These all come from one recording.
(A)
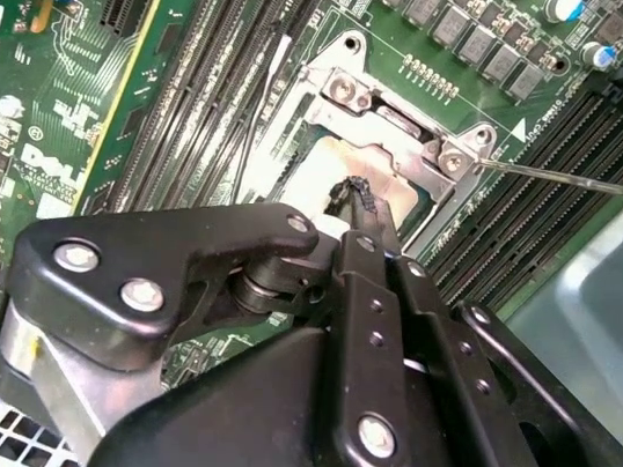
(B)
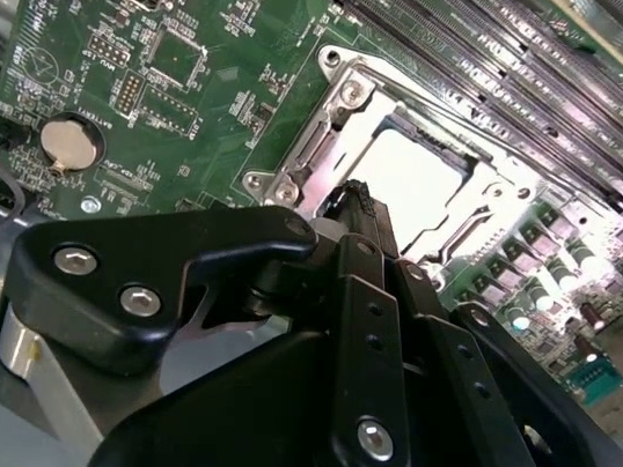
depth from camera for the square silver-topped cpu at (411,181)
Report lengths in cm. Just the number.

17.7

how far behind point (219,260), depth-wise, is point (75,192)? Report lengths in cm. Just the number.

9.8

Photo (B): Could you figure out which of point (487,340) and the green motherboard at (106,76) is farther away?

green motherboard at (106,76)

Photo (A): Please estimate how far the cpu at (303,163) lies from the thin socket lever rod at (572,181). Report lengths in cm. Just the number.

8.6

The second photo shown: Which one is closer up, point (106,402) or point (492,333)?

point (106,402)

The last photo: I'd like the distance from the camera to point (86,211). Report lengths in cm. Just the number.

19.5

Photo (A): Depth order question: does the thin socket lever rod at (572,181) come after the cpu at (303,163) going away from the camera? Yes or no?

no

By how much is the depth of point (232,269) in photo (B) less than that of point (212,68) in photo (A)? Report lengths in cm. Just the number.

5.6

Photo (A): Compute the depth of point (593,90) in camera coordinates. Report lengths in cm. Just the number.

14.7

